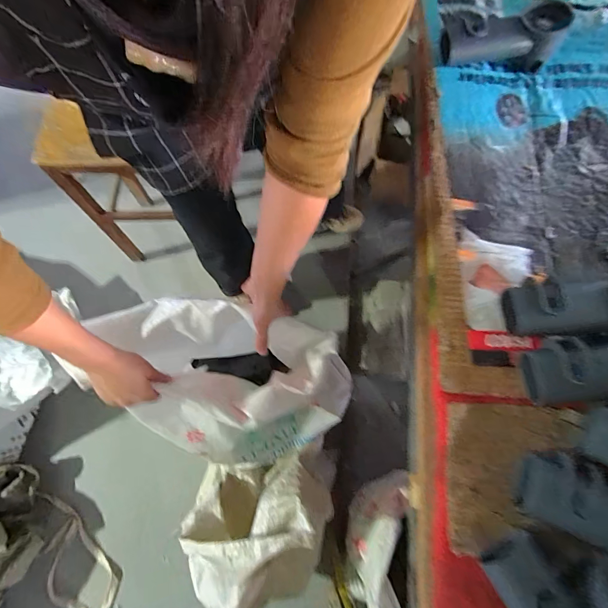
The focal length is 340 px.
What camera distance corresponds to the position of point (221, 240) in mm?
756

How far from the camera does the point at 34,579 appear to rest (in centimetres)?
91.3

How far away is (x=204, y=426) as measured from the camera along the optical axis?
2.155 feet

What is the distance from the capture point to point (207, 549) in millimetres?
548

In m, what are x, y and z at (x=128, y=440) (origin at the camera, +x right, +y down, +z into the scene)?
(-0.585, 0.454, 1.106)

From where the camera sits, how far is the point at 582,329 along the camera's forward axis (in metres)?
0.352

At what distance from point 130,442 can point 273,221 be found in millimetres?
1056

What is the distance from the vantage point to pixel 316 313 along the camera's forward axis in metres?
1.188

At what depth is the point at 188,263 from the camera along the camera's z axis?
4.091 feet

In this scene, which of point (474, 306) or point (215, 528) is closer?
point (474, 306)

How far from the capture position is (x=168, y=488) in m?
1.075

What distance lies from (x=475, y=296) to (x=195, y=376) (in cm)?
42.9

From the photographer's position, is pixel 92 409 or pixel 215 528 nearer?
pixel 215 528

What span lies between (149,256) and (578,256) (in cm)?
122.1

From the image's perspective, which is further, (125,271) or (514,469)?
(125,271)

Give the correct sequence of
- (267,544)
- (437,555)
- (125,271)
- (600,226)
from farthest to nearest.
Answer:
(125,271)
(267,544)
(600,226)
(437,555)

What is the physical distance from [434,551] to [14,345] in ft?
3.483

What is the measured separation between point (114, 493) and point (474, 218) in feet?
3.956

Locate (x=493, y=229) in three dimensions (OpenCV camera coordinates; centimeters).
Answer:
(23.8, -9.3, 43.8)

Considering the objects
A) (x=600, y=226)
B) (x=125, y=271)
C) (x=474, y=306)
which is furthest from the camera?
(x=125, y=271)

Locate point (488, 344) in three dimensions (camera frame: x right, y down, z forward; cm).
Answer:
(20.8, 4.7, 38.8)

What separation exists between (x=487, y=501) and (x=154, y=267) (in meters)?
1.218

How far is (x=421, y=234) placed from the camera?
45.4cm
